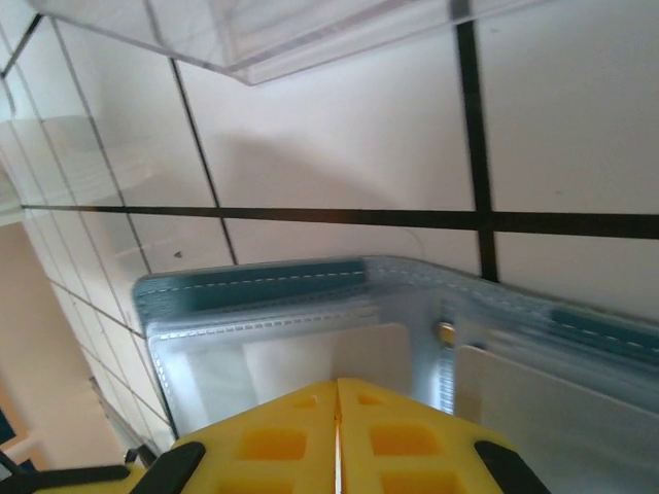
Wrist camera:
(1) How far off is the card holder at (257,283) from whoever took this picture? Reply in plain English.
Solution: 8.8 cm.
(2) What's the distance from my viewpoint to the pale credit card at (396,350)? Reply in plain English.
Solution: Approximately 8.7 cm.
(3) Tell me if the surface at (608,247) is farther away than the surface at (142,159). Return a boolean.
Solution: false
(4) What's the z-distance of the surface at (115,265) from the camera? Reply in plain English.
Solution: Close to 27.5 cm.
